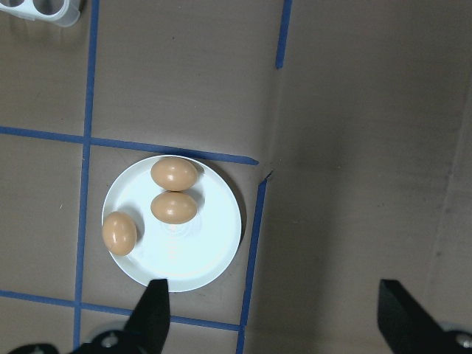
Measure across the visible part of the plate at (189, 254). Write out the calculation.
Physical size: about 18.3 cm
Edges: (102, 207), (240, 238)
Apparent size = sqrt((240 - 102)^2 + (238 - 207)^2) = 141 px
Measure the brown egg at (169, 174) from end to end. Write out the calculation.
Physical size: about 5.6 cm
Edges: (151, 174), (197, 174)
Apparent size = 197 - 151 = 46 px
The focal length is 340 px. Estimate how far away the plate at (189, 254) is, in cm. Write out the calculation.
Distance from the camera = focal length * physical size / apparent size = 340 * 18.3 / 141 = 44.1 cm
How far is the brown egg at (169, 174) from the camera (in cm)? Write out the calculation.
Distance from the camera = focal length * physical size / apparent size = 340 * 5.6 / 46 = 41.4 cm
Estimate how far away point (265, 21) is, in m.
0.413
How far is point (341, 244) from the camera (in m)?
0.447
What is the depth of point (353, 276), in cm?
45.2
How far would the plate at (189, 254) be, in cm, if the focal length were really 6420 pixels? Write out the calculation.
Distance from the camera = focal length * physical size / apparent size = 6420 * 18.3 / 141 = 833.2 cm
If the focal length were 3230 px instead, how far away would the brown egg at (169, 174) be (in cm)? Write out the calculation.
Distance from the camera = focal length * physical size / apparent size = 3230 * 5.6 / 46 = 393.2 cm
